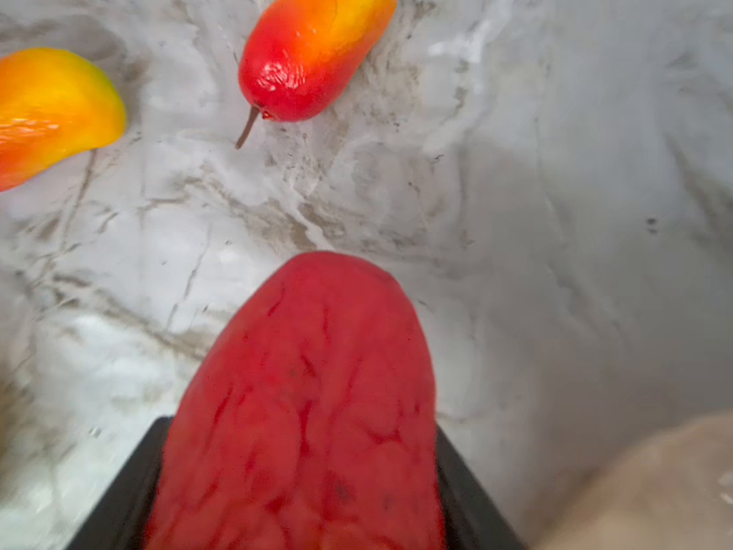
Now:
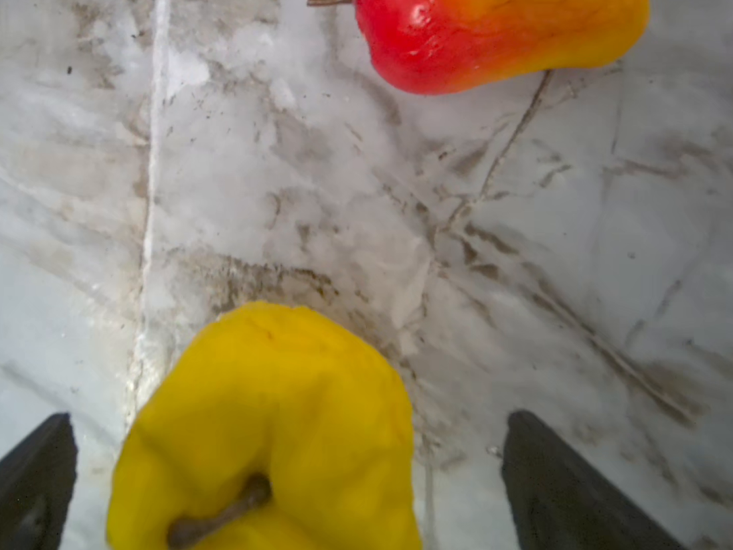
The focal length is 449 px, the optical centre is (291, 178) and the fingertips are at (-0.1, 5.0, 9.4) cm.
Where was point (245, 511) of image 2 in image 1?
out of view
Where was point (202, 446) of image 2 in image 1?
out of view
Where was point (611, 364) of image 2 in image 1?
[161, 341]
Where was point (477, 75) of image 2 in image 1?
[9, 175]
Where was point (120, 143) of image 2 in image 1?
out of view
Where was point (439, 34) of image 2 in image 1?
out of view
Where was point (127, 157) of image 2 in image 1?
out of view
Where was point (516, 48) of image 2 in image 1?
[15, 155]
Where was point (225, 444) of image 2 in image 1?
out of view
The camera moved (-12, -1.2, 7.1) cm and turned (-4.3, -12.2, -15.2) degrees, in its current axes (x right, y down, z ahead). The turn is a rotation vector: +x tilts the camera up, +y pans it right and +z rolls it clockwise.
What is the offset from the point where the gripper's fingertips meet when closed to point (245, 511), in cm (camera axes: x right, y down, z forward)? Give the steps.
Same point in image 1: out of view, so can't triangulate
Depth by eye: about 8.6 cm
Right of the camera: about -0.9 cm
Down from the camera: about 6.0 cm
Offset = (right, down, depth) - fingertips = (-0.9, 6.0, 8.6) - (-0.1, 5.0, 9.4) = (-0.8, 1.0, -0.8) cm
Between the fingers? yes
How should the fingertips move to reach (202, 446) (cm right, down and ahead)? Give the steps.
Same point in image 1: out of view, so can't triangulate
Depth by eye: about 8.6 cm
Right of the camera: about -1.7 cm
Down from the camera: about 4.8 cm
Offset = (right, down, depth) - fingertips = (-1.7, 4.8, 8.6) - (-0.1, 5.0, 9.4) = (-1.6, -0.2, -0.8) cm
Between the fingers? yes
